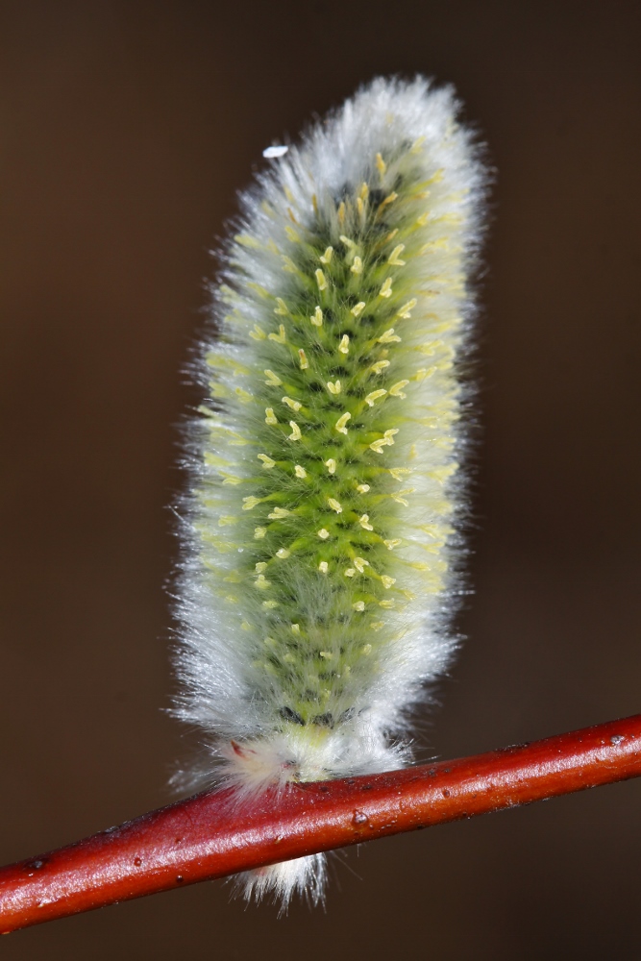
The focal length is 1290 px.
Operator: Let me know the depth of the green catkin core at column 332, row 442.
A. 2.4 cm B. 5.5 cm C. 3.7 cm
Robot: B.
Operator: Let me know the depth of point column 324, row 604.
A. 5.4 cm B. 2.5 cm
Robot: A.
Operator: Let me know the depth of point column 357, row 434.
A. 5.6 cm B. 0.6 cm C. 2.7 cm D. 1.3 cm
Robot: A.
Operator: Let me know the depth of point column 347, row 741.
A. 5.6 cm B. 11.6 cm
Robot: A.
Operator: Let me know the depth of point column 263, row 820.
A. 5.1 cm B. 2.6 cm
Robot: A.
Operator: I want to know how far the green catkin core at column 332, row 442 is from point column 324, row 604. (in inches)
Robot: 0.3 in
